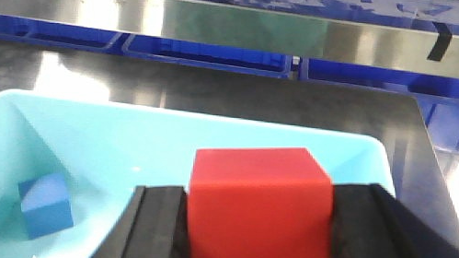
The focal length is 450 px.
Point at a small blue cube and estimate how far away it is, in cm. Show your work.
Position in the image: (47, 206)
Opposite edges: (39, 178), (52, 233)
Apparent size = √((52 - 39)² + (233 - 178)²) = 57 px
Physical size ≈ 4.6 cm
Depth = focal length · physical size / apparent size = 450 · 4.6 / 57 = 36.3 cm
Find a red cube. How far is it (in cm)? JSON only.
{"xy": [258, 236], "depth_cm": 10.4}
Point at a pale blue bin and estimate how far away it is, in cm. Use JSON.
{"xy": [236, 127], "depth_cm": 37.1}
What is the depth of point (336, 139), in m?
0.37
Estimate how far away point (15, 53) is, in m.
0.60
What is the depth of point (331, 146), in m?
0.38
